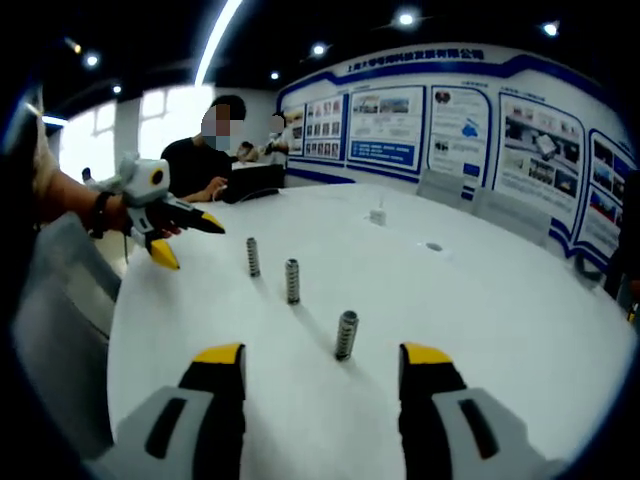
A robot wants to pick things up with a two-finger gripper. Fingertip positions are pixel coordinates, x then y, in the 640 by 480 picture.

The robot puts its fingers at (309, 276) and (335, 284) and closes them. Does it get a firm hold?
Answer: No

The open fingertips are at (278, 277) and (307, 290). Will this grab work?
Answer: Yes

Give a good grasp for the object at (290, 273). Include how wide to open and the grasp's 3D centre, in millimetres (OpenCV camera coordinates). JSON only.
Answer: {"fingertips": [[284, 277], [302, 289]], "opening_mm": 32, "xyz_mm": [-36, 43, 243]}

